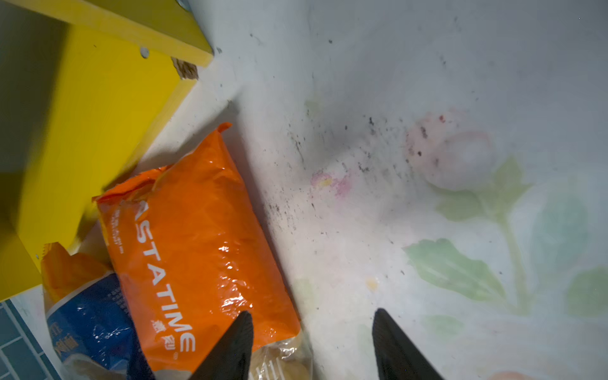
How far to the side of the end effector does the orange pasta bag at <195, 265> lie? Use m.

left by 0.071 meters

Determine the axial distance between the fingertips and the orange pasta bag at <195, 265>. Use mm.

43 millimeters

